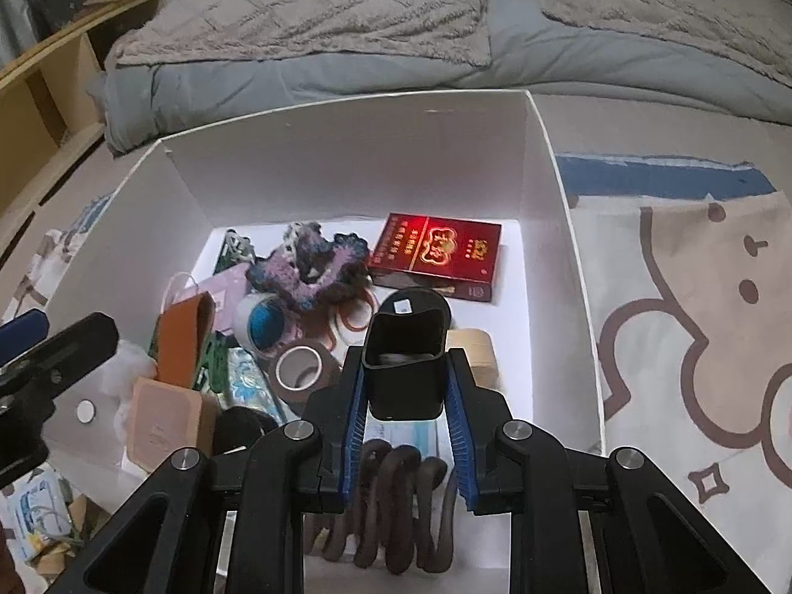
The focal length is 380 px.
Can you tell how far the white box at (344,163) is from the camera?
27.8cm

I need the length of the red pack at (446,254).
8.6cm

